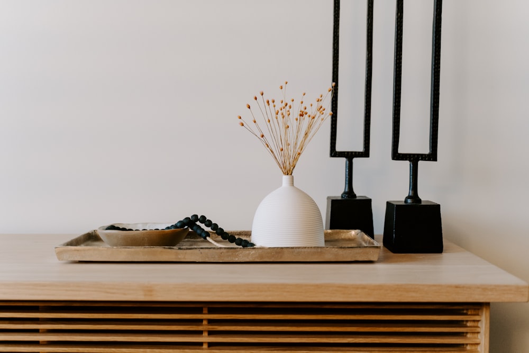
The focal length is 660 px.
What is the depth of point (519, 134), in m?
1.491
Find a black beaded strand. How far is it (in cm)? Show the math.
Pixel: (199, 230)
Edge pixels: (106, 227), (254, 244)
Apparent size = √((254 - 106)² + (244 - 227)²) = 149 px
Real size ≈ 28.8 cm
Distance from the camera = focal length × real size / apparent size = 660 × 28.8 / 149 = 127.6 cm
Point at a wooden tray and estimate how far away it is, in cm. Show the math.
Pixel: (229, 253)
Edge pixels: (55, 251), (377, 248)
Apparent size = √((377 - 55)² + (251 - 248)²) = 322 px
Real size ≈ 57.0 cm
Distance from the camera = focal length × real size / apparent size = 660 × 57.0 / 322 = 116.8 cm
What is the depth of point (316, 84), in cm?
148.9
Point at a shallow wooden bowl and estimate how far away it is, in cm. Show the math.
Pixel: (143, 235)
Edge pixels: (99, 235), (186, 234)
Apparent size = √((186 - 99)² + (235 - 234)²) = 87 px
Real size ≈ 16.1 cm
Distance from the camera = focal length × real size / apparent size = 660 × 16.1 / 87 = 122.1 cm
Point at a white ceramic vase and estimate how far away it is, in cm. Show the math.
Pixel: (288, 219)
Edge pixels: (254, 216), (322, 222)
Apparent size = √((322 - 254)² + (222 - 216)²) = 68 px
Real size ≈ 12.7 cm
Distance from the camera = focal length × real size / apparent size = 660 × 12.7 / 68 = 123.3 cm
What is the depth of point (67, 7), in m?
1.484
